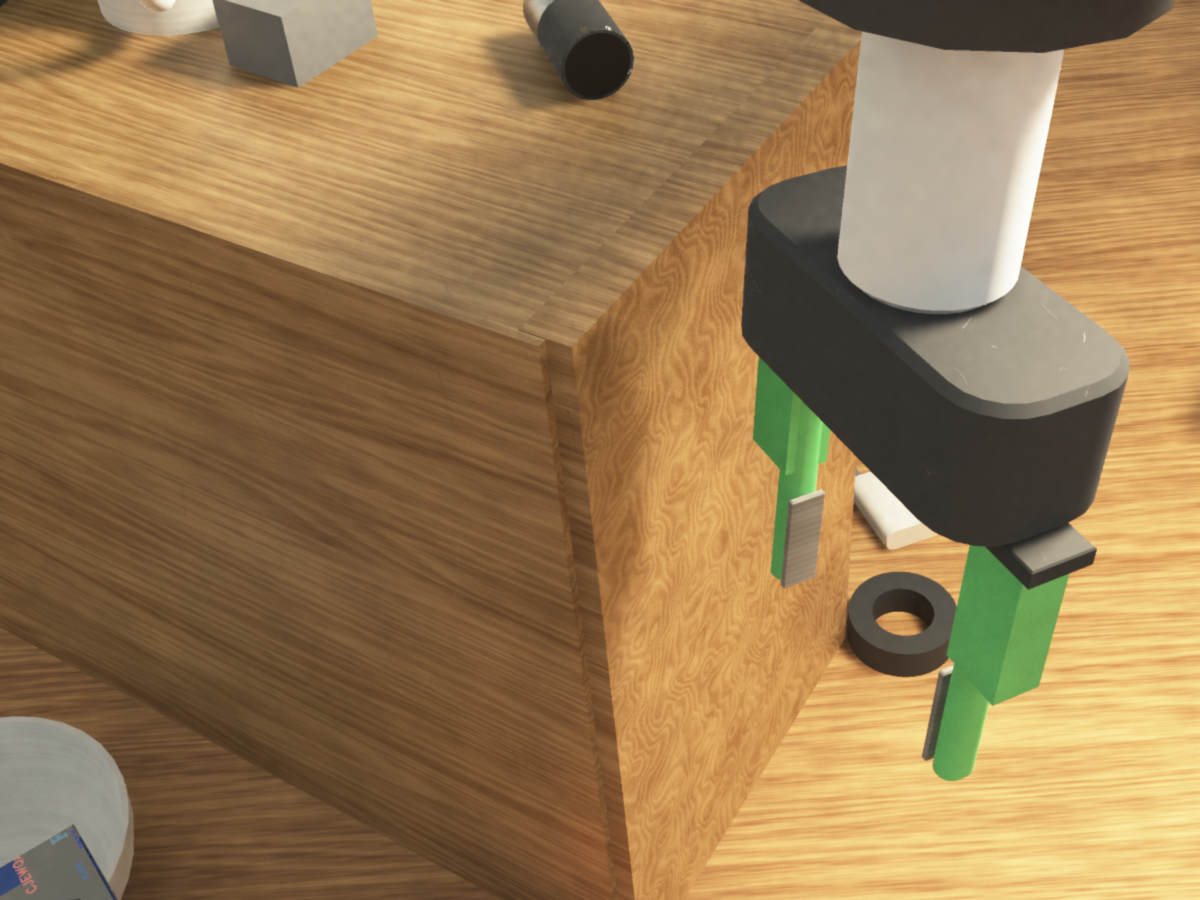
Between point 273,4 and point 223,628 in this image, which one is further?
point 223,628

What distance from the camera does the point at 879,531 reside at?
2.678 ft

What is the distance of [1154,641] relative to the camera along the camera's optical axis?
759 millimetres

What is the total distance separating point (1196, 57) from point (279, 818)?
936mm

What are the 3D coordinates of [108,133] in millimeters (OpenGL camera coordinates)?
(-173, 111, -511)

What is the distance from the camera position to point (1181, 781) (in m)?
0.698

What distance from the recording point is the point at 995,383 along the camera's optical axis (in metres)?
0.322

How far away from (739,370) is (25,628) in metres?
0.482

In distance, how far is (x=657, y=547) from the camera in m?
0.506

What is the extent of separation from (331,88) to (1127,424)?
0.558m

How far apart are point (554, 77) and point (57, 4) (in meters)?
0.222

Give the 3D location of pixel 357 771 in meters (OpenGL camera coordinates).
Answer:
(-0.113, -0.149, -0.676)

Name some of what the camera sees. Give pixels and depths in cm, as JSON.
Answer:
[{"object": "battery", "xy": [581, 45], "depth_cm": 48.7}]

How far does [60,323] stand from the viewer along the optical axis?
55.3 centimetres

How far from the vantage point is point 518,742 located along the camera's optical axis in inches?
22.36

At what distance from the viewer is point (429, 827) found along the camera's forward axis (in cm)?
67.1

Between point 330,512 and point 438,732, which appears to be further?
point 438,732

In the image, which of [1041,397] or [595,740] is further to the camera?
[595,740]
